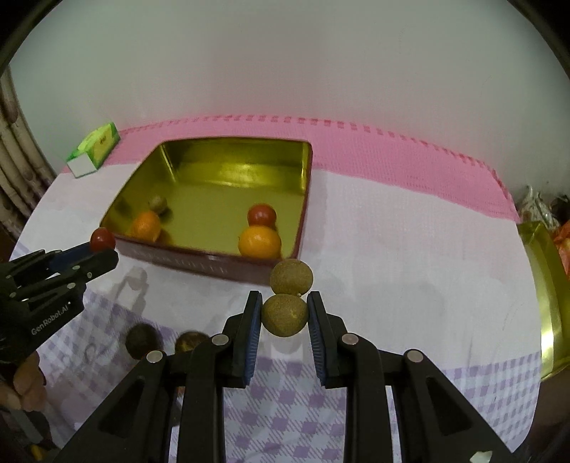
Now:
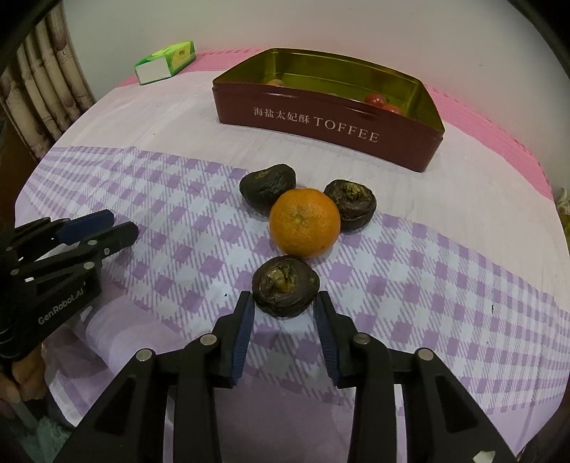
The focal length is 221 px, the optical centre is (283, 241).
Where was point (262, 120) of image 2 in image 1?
[145, 258]
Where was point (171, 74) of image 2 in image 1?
[96, 167]
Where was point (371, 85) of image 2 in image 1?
[262, 160]
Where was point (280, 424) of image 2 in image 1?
out of view
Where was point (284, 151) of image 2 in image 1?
[162, 292]
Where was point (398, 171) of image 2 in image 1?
hidden
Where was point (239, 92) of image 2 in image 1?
[118, 239]
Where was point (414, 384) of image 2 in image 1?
on the gripper
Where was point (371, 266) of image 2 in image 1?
hidden
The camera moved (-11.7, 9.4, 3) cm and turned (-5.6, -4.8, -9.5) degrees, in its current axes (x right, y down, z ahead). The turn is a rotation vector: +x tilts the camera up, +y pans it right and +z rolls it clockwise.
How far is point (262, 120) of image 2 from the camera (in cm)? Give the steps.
Same point in image 1: (145, 258)
Lens distortion: too large to triangulate
Depth by eye: about 19.8 cm
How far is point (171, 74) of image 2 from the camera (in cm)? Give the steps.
Same point in image 1: (96, 167)
Lens distortion: too large to triangulate
Depth by eye: about 32.4 cm
